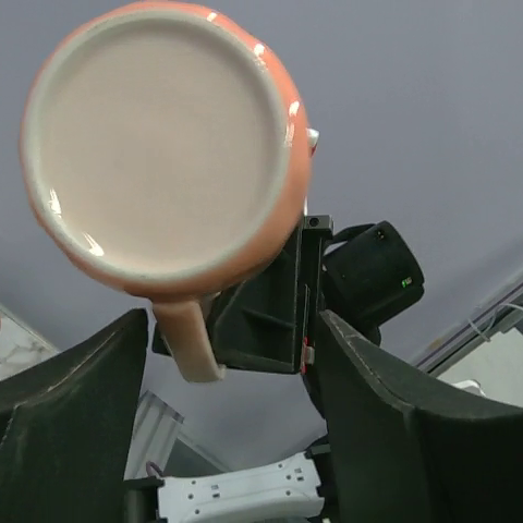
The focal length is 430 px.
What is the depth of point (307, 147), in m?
0.109
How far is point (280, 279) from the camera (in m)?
0.233
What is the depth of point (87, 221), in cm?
10.4
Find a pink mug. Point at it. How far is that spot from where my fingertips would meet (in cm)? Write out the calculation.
Where the fingertips would meet: at (230, 320), depth ≈ 14.9 cm
Pink mug: at (167, 144), depth ≈ 10.4 cm
Forward = object depth - fingertip depth = 10.4 - 14.9 = -4.5 cm
Right of the fingertips ≈ -1.4 cm
Down from the fingertips ≈ -4.9 cm
Total distance = √(forward² + right² + down²) = √((-4.5)² + (-1.4)² + (-4.9)²) = 6.8 cm
